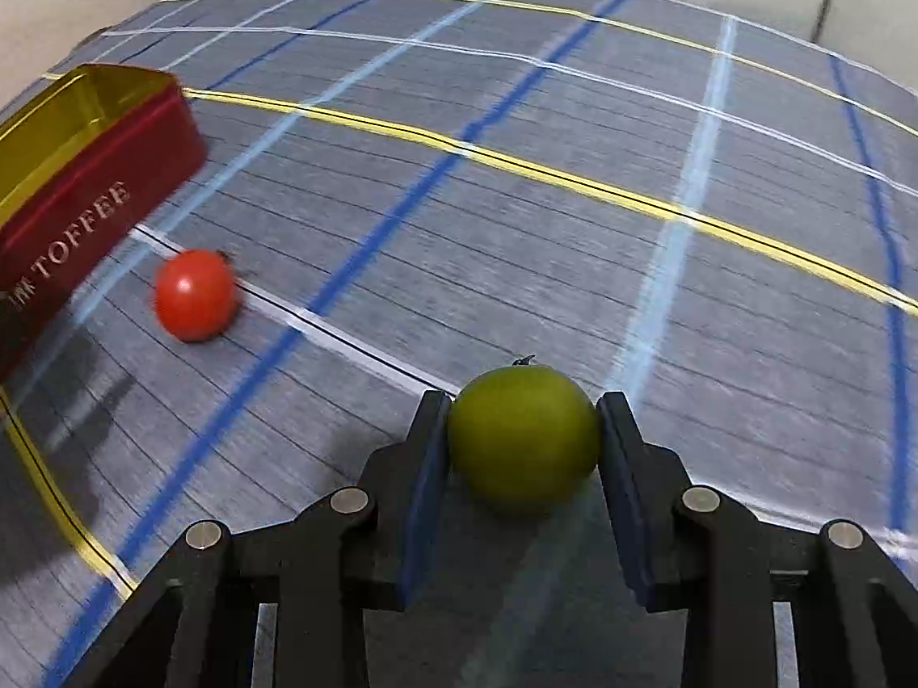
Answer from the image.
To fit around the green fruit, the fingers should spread 3 cm.
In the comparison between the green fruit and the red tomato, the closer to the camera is the green fruit.
